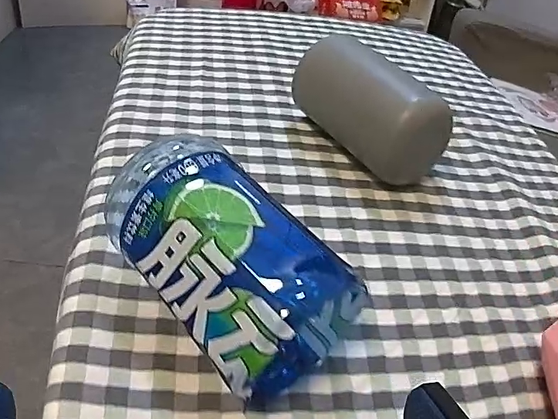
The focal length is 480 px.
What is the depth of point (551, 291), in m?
0.245
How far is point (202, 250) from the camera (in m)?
0.177
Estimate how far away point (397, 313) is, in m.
0.234
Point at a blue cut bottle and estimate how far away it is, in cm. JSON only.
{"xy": [234, 270], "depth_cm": 16.8}
